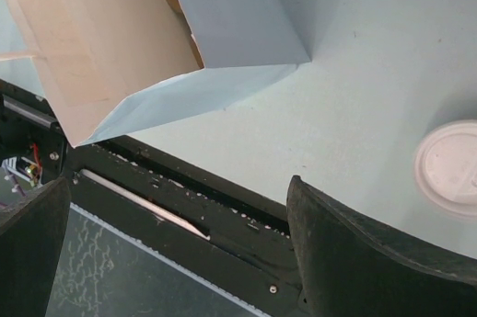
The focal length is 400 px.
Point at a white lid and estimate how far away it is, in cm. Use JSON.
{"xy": [474, 165], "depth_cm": 35.8}
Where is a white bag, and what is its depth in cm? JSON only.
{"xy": [124, 80], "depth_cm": 33.9}
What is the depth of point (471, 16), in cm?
35.7
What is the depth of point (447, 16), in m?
0.366
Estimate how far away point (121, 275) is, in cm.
64.4
